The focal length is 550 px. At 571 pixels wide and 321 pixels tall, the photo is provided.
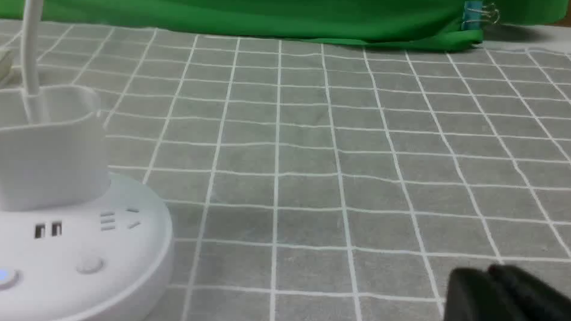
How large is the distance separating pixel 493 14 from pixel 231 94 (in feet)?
1.112

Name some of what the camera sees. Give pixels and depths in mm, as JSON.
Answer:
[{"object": "plain round button", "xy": [90, 265], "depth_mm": 274}, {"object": "small cup holder", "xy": [36, 147], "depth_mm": 282}, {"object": "clip", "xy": [476, 14], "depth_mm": 615}, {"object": "lit bluish button", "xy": [1, 278], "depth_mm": 263}]

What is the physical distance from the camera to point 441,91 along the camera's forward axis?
55.3 cm

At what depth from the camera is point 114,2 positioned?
1.993 feet

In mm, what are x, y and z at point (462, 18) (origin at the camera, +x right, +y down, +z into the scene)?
(198, -159, 619)

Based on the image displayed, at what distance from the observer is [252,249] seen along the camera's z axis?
343mm

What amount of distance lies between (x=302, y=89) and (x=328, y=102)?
0.110ft

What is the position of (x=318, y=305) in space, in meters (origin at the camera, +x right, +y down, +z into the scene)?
(0.019, 0.082, 0.311)

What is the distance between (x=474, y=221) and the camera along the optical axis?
15.20 inches

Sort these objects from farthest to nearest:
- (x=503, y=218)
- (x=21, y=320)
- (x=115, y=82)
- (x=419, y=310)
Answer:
(x=115, y=82)
(x=503, y=218)
(x=419, y=310)
(x=21, y=320)

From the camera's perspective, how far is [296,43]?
623 mm

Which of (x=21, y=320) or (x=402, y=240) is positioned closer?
(x=21, y=320)

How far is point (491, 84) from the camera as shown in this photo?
0.576m

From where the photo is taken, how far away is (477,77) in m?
0.587

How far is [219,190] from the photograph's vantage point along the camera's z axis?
1.279 feet

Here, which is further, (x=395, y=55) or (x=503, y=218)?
(x=395, y=55)

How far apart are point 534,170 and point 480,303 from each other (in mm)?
385

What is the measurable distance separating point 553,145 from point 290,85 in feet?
0.794
